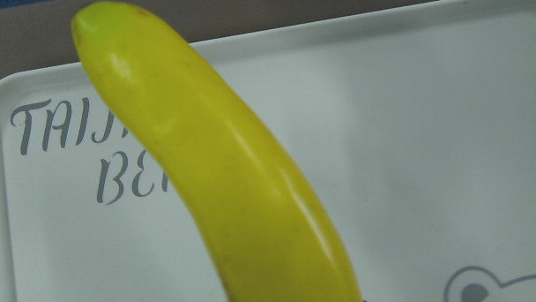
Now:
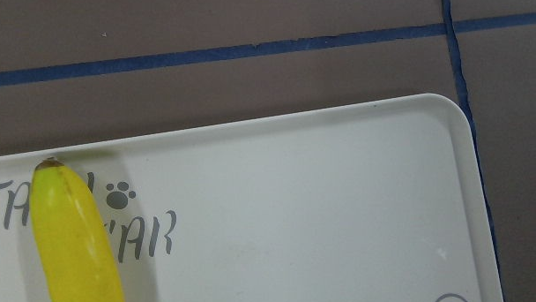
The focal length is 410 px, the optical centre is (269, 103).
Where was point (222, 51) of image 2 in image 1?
out of view
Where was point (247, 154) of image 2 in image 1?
[304, 68]
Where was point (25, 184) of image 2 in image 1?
[63, 103]
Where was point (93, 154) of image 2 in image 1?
hidden
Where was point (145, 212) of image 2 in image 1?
hidden
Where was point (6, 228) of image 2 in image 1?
[45, 150]
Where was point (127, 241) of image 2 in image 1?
hidden
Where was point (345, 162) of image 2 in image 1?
[427, 77]
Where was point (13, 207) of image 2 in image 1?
[52, 127]
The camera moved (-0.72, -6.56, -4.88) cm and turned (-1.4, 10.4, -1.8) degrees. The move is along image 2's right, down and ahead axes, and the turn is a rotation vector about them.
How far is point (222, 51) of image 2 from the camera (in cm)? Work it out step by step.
Same point in image 1: out of view, so can't triangulate
Depth by eye ≈ 31.1 cm
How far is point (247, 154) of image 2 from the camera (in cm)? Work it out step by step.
Same point in image 1: (304, 68)
Lens distortion: small
Without the rotation = (304, 68) rotated by (1.4, -10.4, 1.8) degrees = (231, 58)
Parallax in y = 58 − 154 = -96 px
Pixels from centre = 58 − 103 = -45 px
Depth = (focal length × move down − pixels from centre × move ahead) / parallax = (410 × (-6.56) − (-45) × (-4.88)) / (-96) = (-2689.6 − 219.6) / (-96) = -2909.2 / (-96) = 30.3 cm
